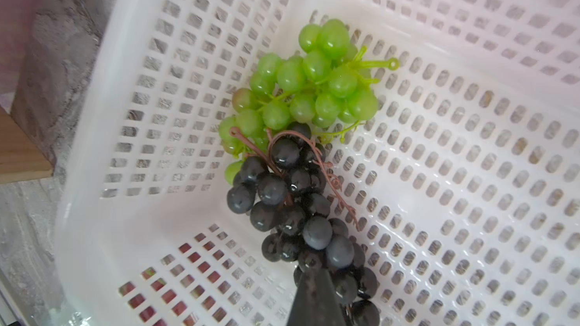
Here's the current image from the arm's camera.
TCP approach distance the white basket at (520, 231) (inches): 2
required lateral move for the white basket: right
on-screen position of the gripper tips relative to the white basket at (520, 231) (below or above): below
